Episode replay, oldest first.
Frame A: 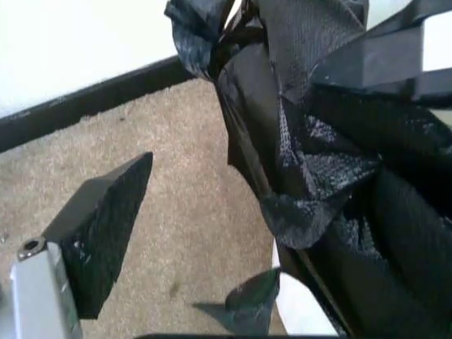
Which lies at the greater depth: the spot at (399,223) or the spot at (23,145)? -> the spot at (23,145)
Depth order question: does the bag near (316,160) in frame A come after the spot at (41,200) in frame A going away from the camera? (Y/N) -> N
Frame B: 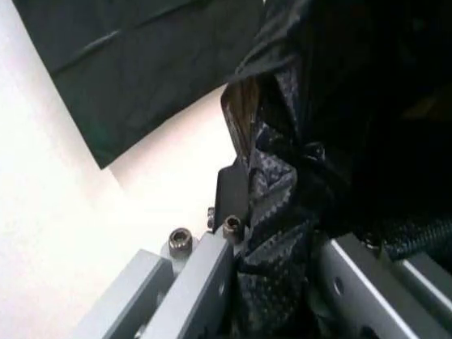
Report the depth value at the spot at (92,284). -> 0.504 m
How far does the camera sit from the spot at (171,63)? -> 0.389 m
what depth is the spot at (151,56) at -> 0.371 m
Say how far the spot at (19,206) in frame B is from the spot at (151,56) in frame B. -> 0.258 m
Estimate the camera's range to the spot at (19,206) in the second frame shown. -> 0.395 m
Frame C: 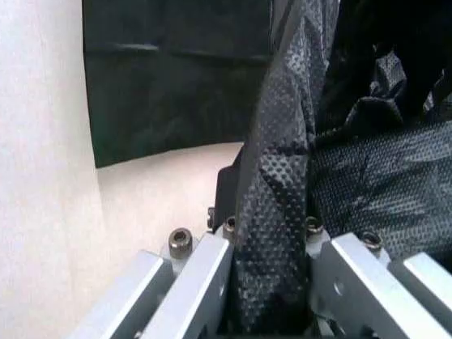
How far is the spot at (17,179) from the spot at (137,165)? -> 0.153 m
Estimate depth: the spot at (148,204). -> 0.458 m
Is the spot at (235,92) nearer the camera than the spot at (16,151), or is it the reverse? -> the spot at (16,151)
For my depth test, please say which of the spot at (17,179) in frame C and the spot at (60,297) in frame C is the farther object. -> the spot at (60,297) in frame C
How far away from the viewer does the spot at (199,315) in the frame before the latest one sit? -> 0.067 m
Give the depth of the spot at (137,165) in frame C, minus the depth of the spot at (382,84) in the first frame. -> 0.351 m
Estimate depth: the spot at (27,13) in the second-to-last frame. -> 0.287 m
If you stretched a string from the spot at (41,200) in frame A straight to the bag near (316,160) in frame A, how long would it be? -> 0.511 m
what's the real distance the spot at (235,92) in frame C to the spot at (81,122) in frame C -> 0.234 m
